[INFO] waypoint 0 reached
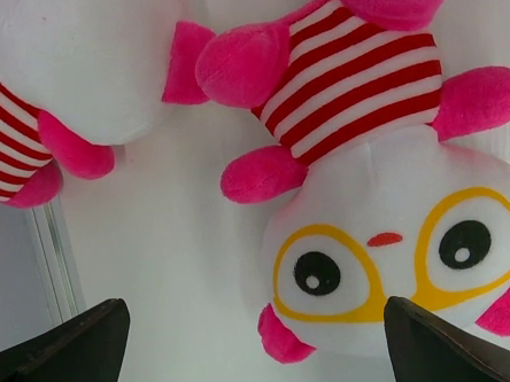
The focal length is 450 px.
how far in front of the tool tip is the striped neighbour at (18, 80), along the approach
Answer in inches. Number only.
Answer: 4.8
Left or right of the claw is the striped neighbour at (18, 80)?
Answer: left
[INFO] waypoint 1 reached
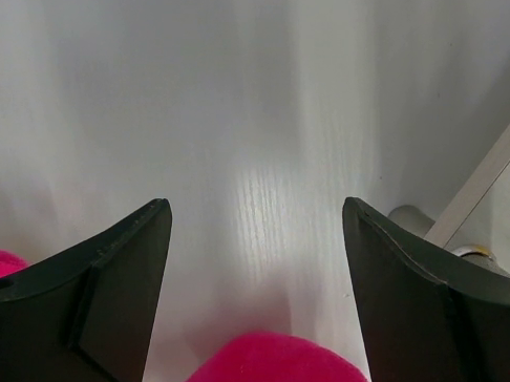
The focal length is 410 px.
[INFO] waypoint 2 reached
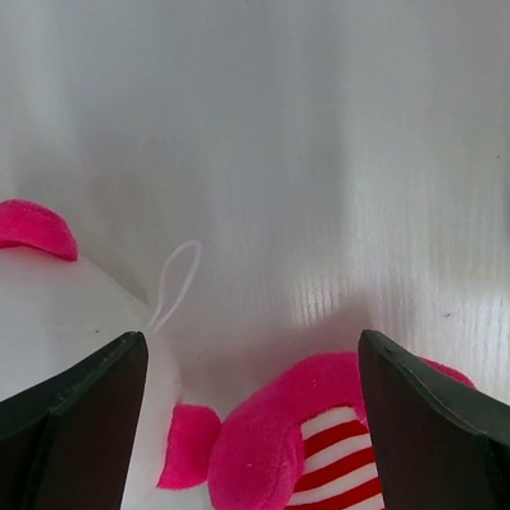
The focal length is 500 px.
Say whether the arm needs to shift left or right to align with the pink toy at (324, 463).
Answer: right
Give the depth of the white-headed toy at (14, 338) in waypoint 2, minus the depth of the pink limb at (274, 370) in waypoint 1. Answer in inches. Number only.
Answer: -1.5
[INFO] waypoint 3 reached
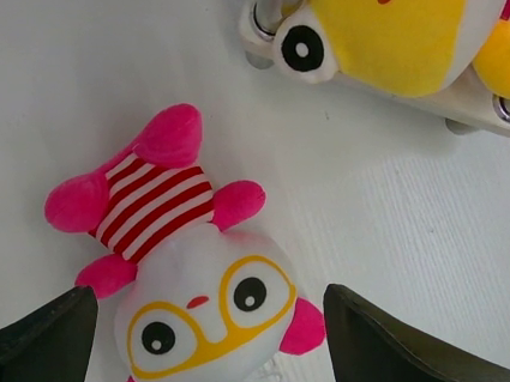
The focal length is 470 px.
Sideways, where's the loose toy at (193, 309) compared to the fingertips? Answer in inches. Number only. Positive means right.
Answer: -0.3
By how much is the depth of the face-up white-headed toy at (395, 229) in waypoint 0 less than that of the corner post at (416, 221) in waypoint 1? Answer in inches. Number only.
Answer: 3.0
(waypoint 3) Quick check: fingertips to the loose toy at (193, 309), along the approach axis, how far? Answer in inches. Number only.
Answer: 2.4
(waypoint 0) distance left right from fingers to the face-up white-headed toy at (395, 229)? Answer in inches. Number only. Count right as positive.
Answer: 2.2
